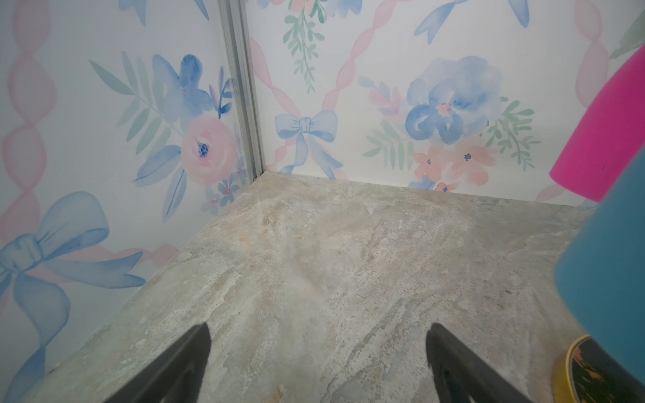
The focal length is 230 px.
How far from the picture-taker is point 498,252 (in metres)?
0.309

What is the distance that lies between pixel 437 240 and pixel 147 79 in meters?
0.449

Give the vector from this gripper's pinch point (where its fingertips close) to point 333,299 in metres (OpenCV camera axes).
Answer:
(0.019, 0.045, 0.158)

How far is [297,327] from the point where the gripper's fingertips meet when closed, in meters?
0.146

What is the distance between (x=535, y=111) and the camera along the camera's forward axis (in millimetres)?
379

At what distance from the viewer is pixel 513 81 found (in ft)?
1.213

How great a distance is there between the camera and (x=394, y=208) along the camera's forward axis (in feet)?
1.304

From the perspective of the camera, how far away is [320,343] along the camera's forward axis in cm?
21.3

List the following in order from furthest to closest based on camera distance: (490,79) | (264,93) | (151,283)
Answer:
(264,93) → (490,79) → (151,283)

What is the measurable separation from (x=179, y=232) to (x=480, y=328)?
0.430m

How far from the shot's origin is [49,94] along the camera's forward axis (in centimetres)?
21.0

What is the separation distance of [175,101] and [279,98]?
20.5 centimetres

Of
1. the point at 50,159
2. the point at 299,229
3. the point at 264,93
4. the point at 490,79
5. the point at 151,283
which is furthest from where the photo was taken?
the point at 264,93

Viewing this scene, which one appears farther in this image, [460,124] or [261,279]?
[460,124]

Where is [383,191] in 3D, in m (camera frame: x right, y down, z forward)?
(0.131, -0.028, 0.445)

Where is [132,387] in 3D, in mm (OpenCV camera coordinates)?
(-52, 47, 63)

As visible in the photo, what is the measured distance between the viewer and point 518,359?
0.200 metres

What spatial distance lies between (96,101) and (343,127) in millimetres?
377

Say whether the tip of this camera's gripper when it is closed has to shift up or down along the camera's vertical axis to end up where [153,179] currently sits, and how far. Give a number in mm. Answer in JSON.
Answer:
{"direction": "up", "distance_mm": 88}

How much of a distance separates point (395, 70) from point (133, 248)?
1.612ft

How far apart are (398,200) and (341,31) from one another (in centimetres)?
30.0

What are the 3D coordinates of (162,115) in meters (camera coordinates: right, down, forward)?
(-0.223, -0.123, 0.325)

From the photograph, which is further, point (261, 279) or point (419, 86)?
point (419, 86)

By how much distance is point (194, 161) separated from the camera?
1.288 feet

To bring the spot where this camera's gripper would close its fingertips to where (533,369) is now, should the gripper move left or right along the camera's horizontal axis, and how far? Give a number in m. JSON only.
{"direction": "right", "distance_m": 0.187}

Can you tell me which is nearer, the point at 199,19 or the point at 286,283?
the point at 286,283

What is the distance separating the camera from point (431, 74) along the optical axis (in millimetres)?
395
